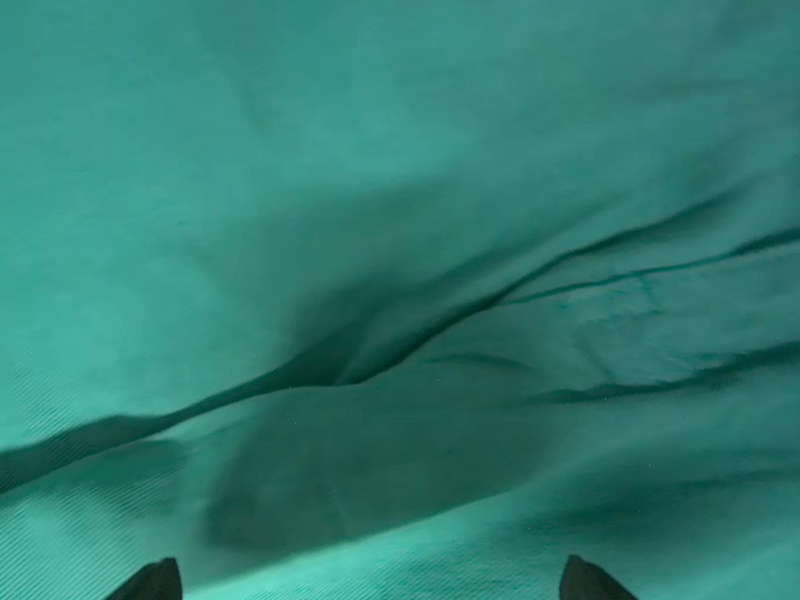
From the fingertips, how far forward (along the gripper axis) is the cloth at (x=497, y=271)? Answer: 6 centimeters
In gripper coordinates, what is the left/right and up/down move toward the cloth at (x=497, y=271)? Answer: Right by 4 centimeters / up by 5 centimeters
